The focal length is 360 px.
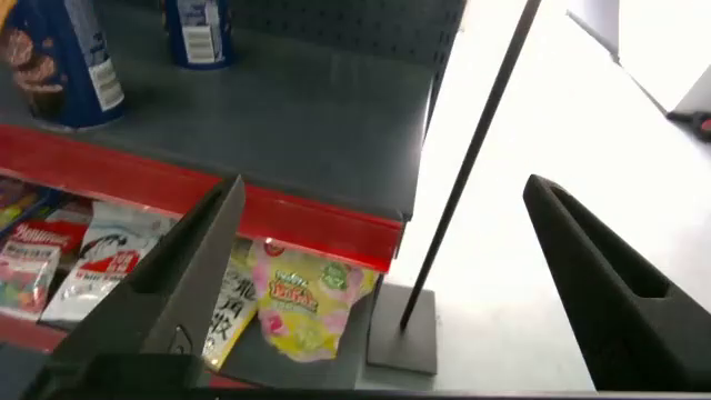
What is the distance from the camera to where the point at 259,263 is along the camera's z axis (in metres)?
0.54

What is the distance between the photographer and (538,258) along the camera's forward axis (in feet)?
4.86

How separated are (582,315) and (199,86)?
371 millimetres

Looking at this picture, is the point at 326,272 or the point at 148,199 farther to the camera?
the point at 326,272

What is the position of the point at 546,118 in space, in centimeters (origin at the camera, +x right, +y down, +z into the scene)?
(115.3, -49.8, 218.2)

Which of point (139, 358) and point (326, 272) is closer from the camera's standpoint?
point (139, 358)

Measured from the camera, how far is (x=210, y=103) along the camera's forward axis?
33.7cm

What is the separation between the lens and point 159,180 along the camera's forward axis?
0.889 ft

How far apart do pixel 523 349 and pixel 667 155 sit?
1702 mm

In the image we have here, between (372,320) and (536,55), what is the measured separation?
2.48 metres

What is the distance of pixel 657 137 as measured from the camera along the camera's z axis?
2.21 m

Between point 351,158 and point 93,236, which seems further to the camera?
point 93,236

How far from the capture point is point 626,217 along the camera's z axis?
1.75m

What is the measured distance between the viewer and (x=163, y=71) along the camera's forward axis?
37.6 cm

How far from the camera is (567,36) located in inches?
118.15

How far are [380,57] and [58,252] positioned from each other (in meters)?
0.63

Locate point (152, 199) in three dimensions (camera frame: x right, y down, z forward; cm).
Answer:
(-15.2, -0.1, 27.6)

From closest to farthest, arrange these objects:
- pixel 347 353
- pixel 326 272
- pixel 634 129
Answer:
pixel 326 272 < pixel 347 353 < pixel 634 129

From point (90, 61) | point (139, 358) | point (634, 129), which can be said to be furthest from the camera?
point (634, 129)

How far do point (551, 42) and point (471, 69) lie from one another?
38.24 inches

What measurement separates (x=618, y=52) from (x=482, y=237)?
7.734 feet

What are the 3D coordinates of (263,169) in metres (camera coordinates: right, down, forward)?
(-0.067, -0.024, 0.273)

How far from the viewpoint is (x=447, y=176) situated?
5.780 feet
